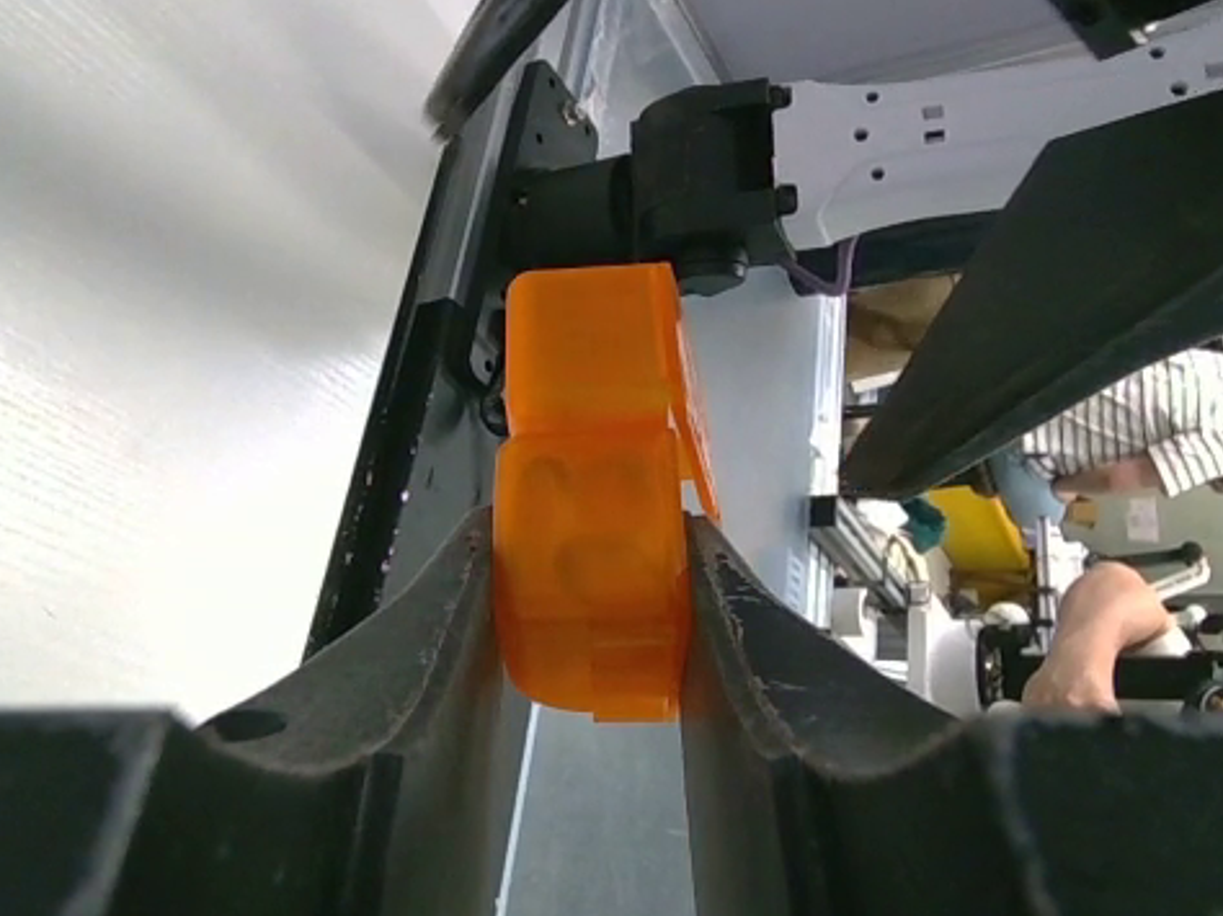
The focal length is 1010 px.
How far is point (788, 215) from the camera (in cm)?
43.5
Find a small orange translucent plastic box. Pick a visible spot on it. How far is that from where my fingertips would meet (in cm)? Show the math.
Where the fingertips would meet: pixel (595, 530), depth ≈ 14.9 cm
Small orange translucent plastic box: pixel (602, 452), depth ≈ 12.8 cm
Forward = object depth − fingertip depth = 12.8 − 14.9 = -2.1 cm
Right of the fingertips ≈ 0.1 cm
Down from the fingertips ≈ -1.2 cm
Distance = √(forward² + right² + down²) = √((-2.1)² + 0.1² + (-1.2)²) = 2.4 cm
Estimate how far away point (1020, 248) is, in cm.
15.8
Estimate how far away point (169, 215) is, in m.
0.344
